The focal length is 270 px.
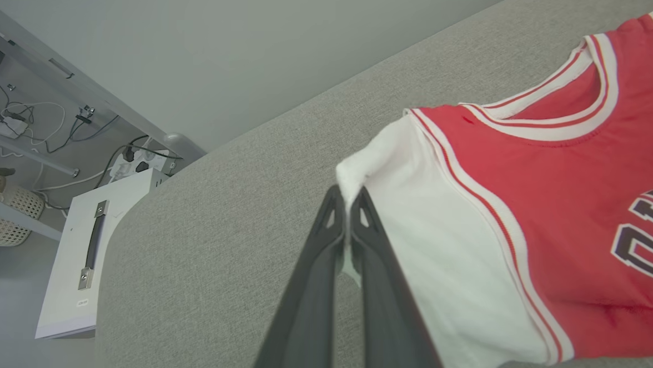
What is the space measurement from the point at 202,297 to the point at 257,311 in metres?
0.059

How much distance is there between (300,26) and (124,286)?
1.460 ft

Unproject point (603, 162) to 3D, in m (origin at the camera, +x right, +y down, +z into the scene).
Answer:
(0.210, -0.016, 0.190)

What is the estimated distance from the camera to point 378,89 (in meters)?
0.301

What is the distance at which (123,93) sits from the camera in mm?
455

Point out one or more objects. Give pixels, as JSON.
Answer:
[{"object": "garment", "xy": [538, 205]}]

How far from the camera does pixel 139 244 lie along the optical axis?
313mm

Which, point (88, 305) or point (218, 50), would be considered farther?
point (88, 305)

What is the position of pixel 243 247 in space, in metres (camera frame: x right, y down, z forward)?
(-0.077, 0.058, 0.257)

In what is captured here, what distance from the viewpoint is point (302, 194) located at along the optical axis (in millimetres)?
260

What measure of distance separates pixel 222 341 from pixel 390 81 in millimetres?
301

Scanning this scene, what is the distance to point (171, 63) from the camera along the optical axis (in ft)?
1.439

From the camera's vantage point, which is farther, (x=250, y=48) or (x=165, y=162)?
(x=165, y=162)

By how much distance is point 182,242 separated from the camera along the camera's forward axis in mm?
286

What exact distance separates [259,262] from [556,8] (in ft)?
1.382

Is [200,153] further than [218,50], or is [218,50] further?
[200,153]

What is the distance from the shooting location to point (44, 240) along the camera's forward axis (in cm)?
91.0

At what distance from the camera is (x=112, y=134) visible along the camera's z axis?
108.3cm
